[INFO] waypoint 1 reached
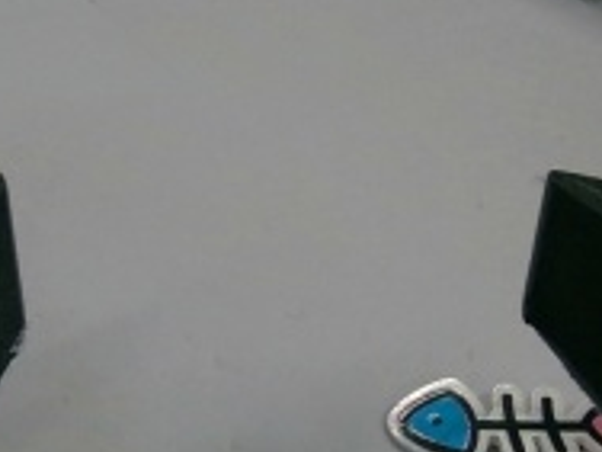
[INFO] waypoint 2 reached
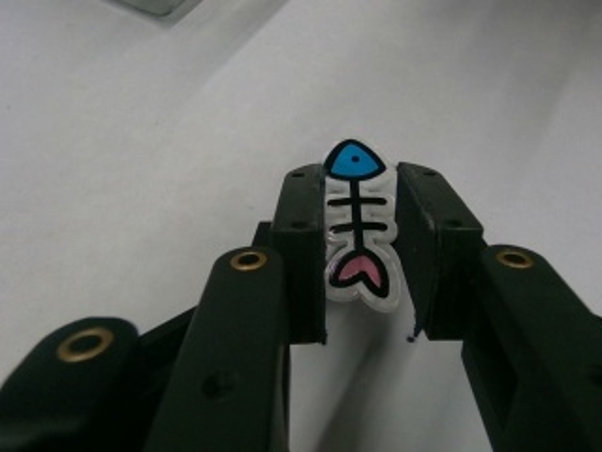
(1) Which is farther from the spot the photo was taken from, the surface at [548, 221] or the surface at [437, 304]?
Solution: The surface at [548, 221]
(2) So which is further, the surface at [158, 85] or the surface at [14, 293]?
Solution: The surface at [158, 85]
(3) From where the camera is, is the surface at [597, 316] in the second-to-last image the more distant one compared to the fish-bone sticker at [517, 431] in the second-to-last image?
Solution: No
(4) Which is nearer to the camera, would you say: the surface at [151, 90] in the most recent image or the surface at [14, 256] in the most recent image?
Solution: The surface at [14, 256] in the most recent image
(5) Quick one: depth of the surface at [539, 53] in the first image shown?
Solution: 309 mm
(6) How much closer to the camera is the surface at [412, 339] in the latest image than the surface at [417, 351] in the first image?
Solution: 70 mm
